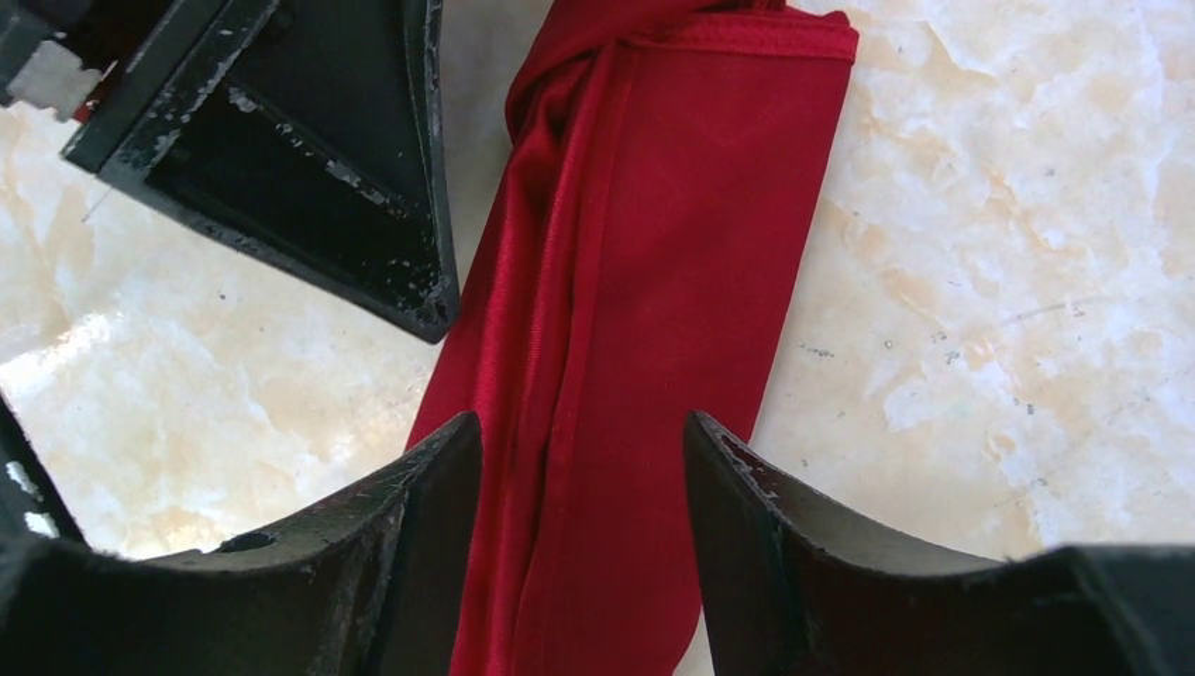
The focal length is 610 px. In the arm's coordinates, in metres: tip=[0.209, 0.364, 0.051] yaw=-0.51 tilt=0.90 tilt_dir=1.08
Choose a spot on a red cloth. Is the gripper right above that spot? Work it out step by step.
Red cloth: at (674, 106)
Where the gripper would land: (584, 417)
Offset right in the picture ~ 0.025 m
Offset up in the picture ~ 0.087 m
Picture right, in the arm's axes = (cos(yaw), sin(yaw)) = (cos(-0.51), sin(-0.51)) = (0.873, -0.488)
Picture up, in the arm's axes = (-sin(yaw), cos(yaw)) = (0.488, 0.873)
Move = offset right * picture right + offset up * picture up = 0.025 * (0.873, -0.488) + 0.087 * (0.488, 0.873) = (0.064, 0.064) m
New position = tip + move = (0.209, 0.364) + (0.064, 0.064) = (0.273, 0.428) m
Distance to move = sqrt(0.064**2 + 0.064**2) = 0.091 m
Lined up (within 0.02 m)? 0.091 >= 0.02, so no
